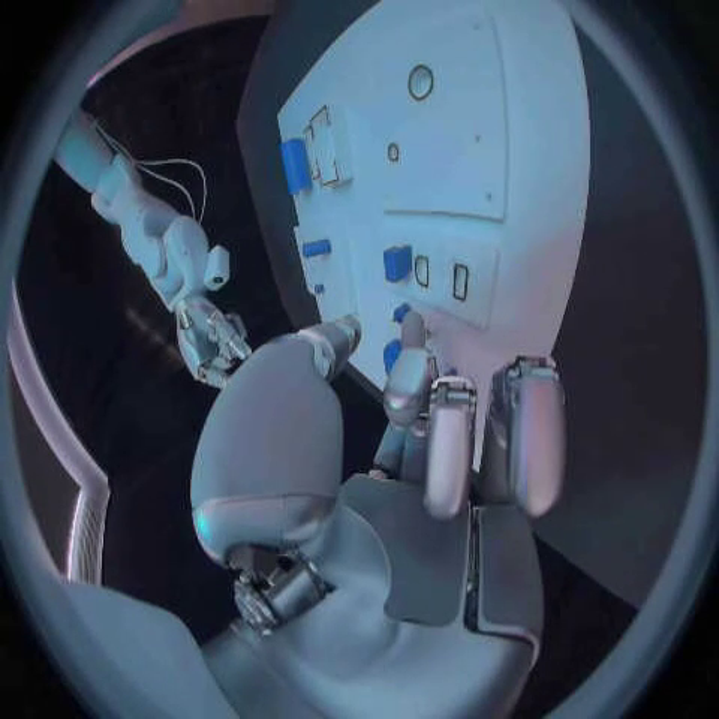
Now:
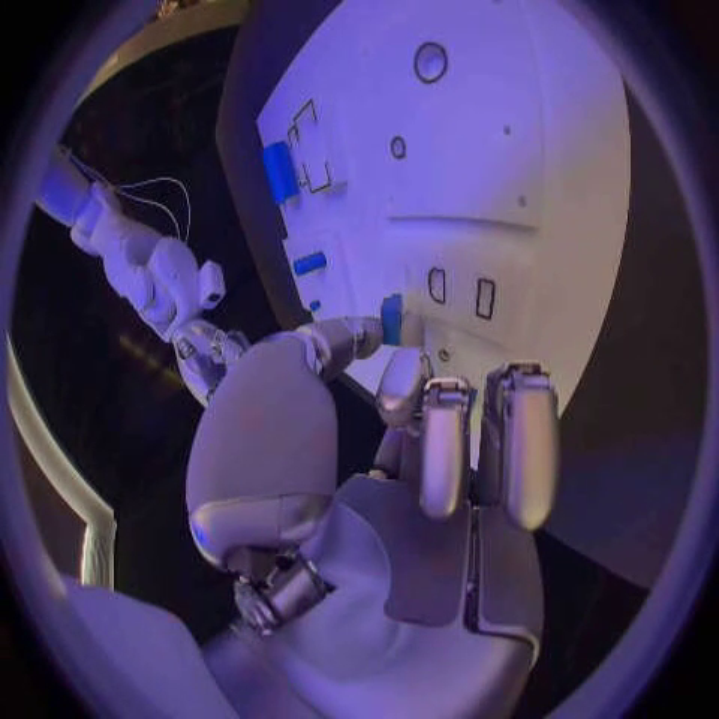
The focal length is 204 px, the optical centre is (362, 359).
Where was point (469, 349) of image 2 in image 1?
[448, 329]
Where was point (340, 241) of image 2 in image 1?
[344, 230]
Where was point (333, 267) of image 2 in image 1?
[337, 253]
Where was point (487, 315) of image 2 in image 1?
[462, 297]
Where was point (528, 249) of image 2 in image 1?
[495, 238]
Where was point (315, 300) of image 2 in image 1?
[319, 283]
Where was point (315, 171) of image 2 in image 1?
[326, 167]
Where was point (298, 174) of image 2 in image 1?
[312, 169]
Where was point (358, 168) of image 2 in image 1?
[362, 168]
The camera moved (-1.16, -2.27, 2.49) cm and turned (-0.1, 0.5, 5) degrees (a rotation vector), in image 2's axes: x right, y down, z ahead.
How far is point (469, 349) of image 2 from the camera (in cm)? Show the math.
Match in image 1: (448, 329)
Lens distortion: too large to triangulate
Estimated depth ≈ 15.3 cm
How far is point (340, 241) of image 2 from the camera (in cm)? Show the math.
Match in image 1: (344, 230)
Lens distortion: too large to triangulate
Estimated depth ≈ 20.5 cm
